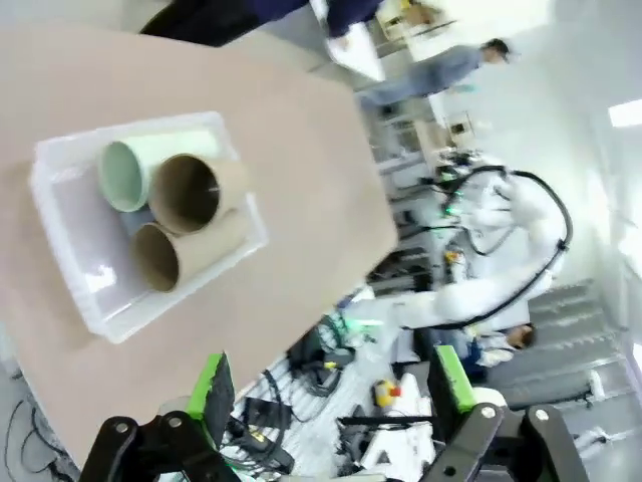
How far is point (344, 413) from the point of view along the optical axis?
1.062 metres

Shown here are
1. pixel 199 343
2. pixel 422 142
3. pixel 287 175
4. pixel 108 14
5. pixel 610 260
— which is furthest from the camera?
pixel 610 260

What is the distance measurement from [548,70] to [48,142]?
4544mm

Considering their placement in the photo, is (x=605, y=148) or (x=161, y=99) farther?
(x=605, y=148)

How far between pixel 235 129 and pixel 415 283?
7.807 feet

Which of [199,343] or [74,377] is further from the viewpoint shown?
[199,343]

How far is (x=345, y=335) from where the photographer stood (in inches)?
43.68

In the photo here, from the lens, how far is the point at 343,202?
1175 mm

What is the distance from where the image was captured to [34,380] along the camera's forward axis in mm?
281

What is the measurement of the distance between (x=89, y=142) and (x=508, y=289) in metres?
1.046

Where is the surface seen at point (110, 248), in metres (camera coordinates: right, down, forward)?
(-0.256, 0.000, 0.412)

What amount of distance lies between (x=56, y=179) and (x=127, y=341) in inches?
8.62

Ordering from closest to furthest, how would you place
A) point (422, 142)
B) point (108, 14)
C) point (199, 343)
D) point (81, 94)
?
point (81, 94) → point (199, 343) → point (108, 14) → point (422, 142)

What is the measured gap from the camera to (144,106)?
1.682ft

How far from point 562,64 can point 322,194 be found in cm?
385.9

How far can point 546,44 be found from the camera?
9.937ft

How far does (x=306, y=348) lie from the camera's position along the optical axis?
0.949 meters

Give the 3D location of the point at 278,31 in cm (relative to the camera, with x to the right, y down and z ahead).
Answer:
(-30.3, -187.0, 274.9)

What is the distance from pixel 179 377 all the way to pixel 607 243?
4608 millimetres

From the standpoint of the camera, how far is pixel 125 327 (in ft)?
1.116

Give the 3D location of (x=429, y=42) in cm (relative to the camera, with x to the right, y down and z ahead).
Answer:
(138.0, -244.2, 369.2)

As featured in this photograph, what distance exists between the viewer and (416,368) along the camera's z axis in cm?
235.8

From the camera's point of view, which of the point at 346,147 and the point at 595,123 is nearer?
the point at 346,147
